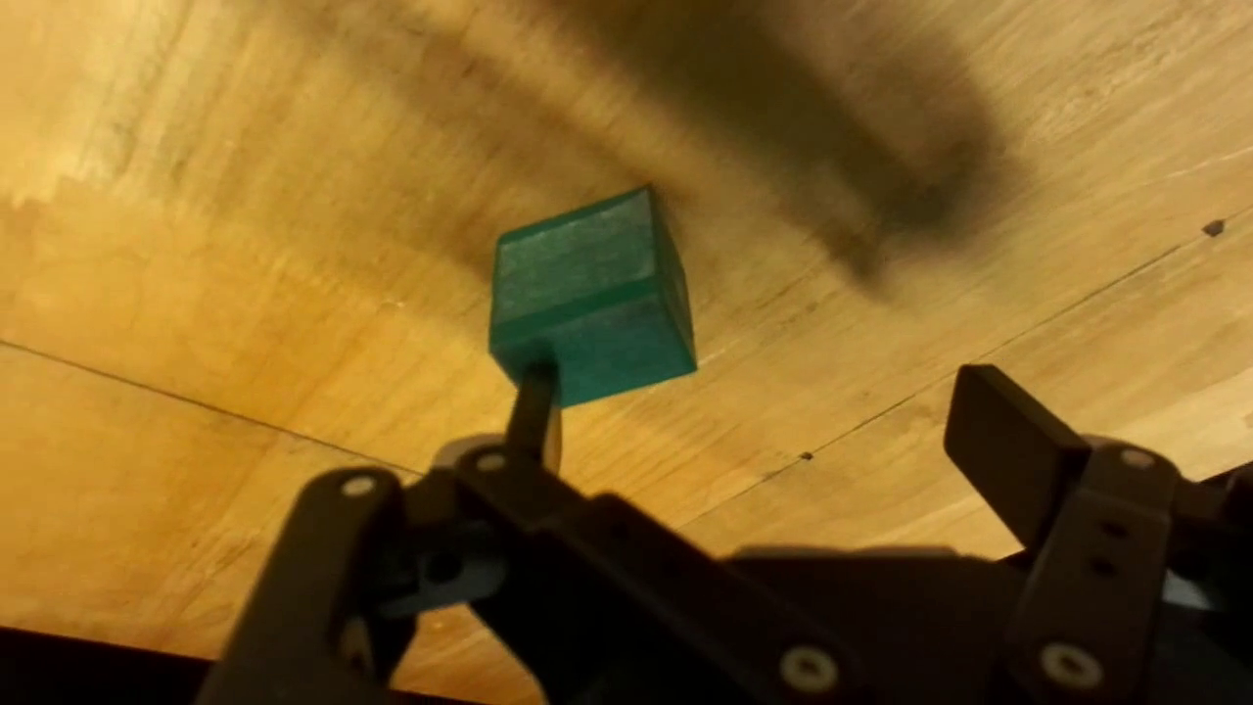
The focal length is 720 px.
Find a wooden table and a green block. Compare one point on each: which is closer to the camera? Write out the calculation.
Wooden table: at (195, 304), depth ≈ 18.2 cm
Green block: at (588, 294), depth ≈ 14.5 cm
Compare the depths: 14.5 < 18.2
Closer: green block
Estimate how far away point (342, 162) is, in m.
0.155
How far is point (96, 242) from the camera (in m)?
0.166
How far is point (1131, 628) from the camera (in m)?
0.072
